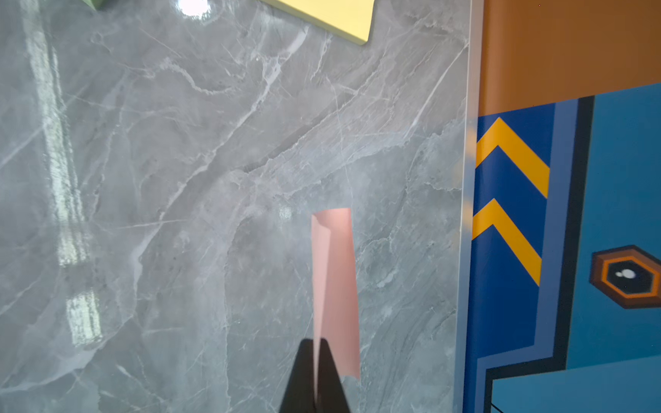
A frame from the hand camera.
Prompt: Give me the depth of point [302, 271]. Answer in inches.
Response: 8 in from the camera.

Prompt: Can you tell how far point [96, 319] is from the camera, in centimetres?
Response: Somewhere near 15 cm.

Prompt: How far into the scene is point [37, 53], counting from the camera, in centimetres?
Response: I'd estimate 12 cm.

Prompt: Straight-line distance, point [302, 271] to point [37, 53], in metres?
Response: roughly 0.20 m

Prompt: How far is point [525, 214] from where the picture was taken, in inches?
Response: It's 11 in away.

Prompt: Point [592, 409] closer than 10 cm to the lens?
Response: No

